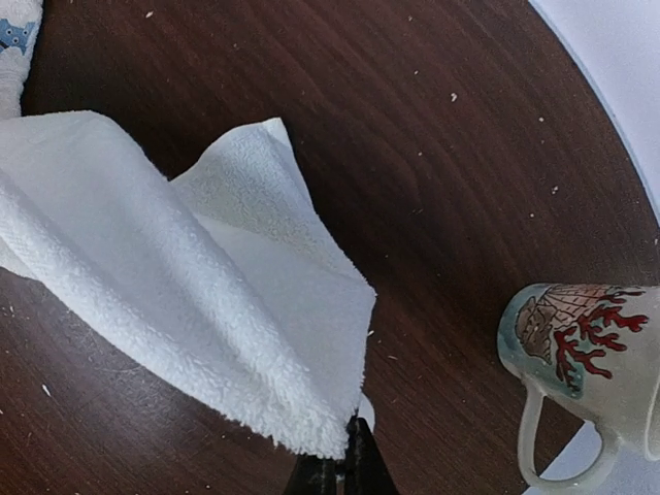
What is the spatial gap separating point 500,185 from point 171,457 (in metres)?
0.301

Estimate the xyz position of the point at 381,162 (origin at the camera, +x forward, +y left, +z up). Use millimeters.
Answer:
(215, -29, 52)

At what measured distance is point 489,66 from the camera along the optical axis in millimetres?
231

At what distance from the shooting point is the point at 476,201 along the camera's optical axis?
0.748 ft

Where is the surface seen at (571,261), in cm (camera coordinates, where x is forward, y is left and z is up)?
(24.7, -19.9, -1.3)

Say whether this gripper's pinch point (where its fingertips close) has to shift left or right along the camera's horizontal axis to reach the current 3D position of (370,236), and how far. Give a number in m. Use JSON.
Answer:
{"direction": "right", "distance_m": 0.020}

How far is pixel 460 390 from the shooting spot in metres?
0.228

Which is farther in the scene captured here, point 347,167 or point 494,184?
point 494,184

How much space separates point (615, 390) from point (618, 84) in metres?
0.313

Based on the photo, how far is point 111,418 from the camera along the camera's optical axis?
18.2cm

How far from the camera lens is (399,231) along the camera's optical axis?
0.217 meters

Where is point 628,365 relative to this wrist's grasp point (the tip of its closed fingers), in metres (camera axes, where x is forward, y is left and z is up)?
(0.022, -0.133, -0.001)

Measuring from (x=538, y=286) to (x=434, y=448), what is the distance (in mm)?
143

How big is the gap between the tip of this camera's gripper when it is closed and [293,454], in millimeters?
147

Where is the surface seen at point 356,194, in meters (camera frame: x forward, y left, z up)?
(0.212, -0.013, 0.031)

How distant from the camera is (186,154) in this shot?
0.192 m

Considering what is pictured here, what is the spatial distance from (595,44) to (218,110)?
1.173ft

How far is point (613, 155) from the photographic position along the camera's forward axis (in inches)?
10.25

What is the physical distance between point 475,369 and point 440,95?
0.649ft

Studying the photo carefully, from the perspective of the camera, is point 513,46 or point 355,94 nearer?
point 355,94

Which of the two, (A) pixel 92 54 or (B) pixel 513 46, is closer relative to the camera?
(A) pixel 92 54

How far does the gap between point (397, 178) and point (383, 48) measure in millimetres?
94

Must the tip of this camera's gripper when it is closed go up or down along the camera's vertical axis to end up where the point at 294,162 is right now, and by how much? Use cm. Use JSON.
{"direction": "up", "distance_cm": 10.4}

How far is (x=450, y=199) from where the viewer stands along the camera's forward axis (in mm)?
224

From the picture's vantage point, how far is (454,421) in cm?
22.8
